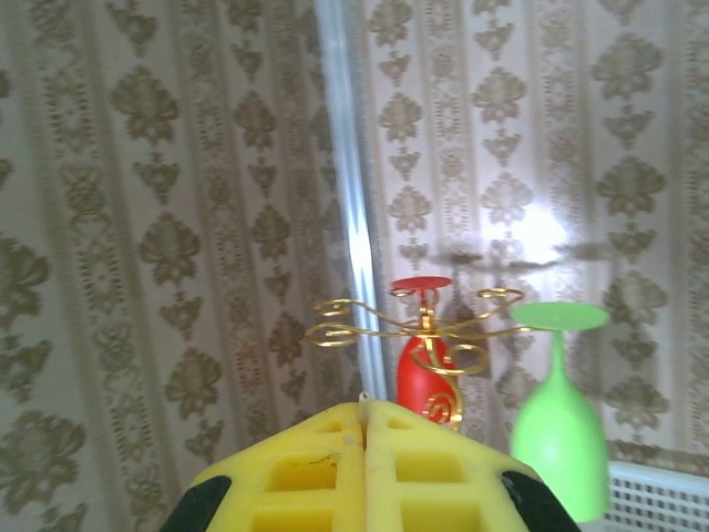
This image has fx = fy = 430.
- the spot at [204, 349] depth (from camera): 44 cm
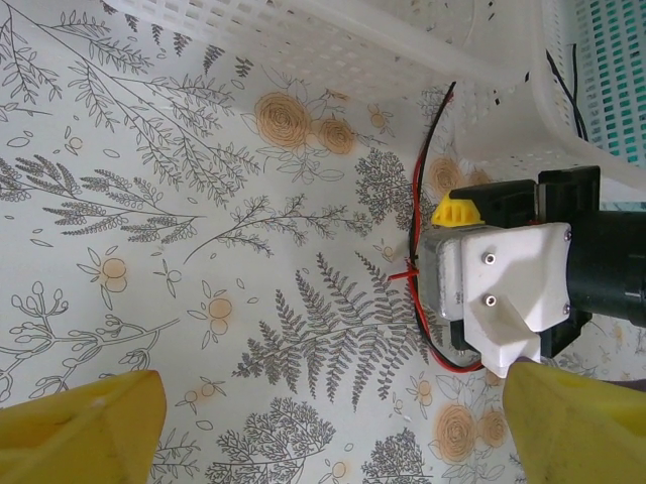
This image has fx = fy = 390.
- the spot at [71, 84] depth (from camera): 20 cm
